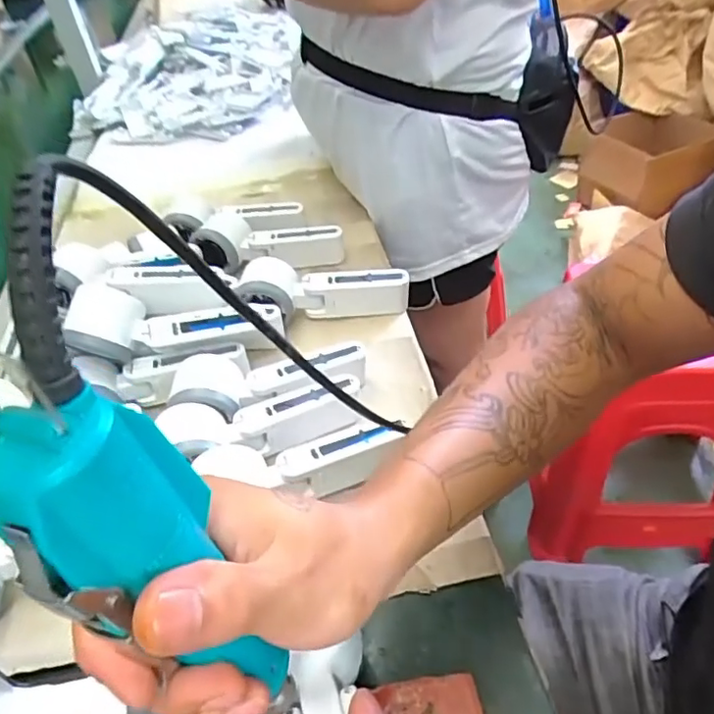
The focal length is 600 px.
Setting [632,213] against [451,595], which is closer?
[451,595]

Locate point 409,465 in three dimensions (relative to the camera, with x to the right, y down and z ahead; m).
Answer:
(0.026, 0.054, 0.296)

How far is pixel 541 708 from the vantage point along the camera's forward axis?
0.337m

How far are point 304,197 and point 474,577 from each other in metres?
0.572

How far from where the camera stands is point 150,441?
0.567 feet

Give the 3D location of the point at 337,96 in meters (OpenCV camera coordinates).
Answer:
(-0.022, -0.294, 0.674)

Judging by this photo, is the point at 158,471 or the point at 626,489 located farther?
the point at 626,489

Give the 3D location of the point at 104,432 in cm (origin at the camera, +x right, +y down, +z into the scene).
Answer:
(-6.5, 1.9, 15.4)

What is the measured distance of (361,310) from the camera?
1.961ft

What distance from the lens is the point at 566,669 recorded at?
491mm

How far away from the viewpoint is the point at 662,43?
6.532 ft

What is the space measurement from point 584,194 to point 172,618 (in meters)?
2.180

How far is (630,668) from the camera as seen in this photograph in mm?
472

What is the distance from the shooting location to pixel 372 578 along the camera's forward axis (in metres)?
0.237

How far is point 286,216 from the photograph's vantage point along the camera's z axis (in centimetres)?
70.0

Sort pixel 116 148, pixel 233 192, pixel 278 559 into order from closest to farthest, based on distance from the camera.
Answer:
pixel 278 559 → pixel 233 192 → pixel 116 148

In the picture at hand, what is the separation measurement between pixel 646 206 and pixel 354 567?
1.972 metres

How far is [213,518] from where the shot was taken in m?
0.216

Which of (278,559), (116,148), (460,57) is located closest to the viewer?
(278,559)

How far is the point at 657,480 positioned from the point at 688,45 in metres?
1.556

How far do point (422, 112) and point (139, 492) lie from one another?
0.585 metres

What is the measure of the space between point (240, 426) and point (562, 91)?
0.567m
